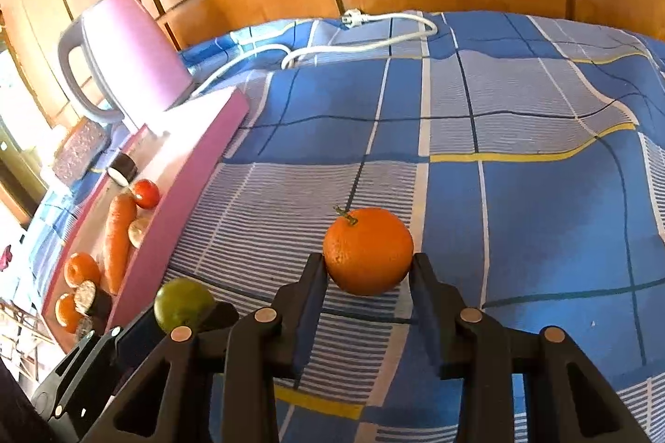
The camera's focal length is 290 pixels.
**Question:** Could you estimate how far the brownish-green round fruit @ (182, 301) is from the camera in cm? Digits only.
**Answer:** 10.1

**Question:** Camera-to-carrot range in cm? Digits only.
**Answer:** 18.6

**Question:** Along the viewing direction, how far away is the orange fruit @ (367, 248) in cm? Digits only.
**Answer:** 10.7

**Question:** Could a parallel gripper set to 2.6 centimeters close around the orange fruit @ (367, 248)? (yes/no)
**Answer:** No

